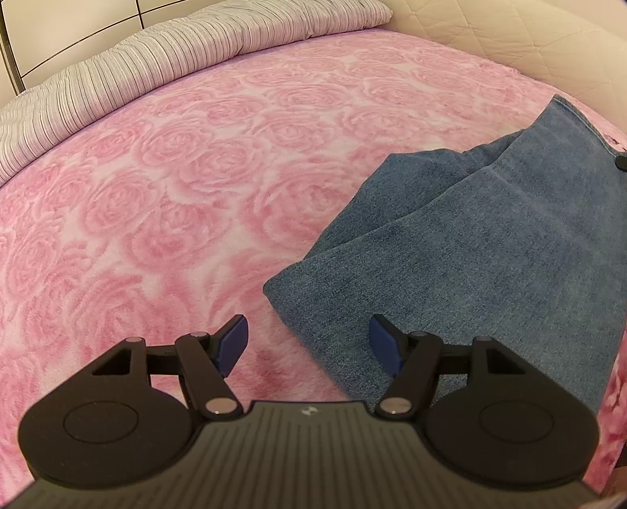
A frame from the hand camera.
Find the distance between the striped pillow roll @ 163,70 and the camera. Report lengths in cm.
49.9
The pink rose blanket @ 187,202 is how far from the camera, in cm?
27.3
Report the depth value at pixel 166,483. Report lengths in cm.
3.7
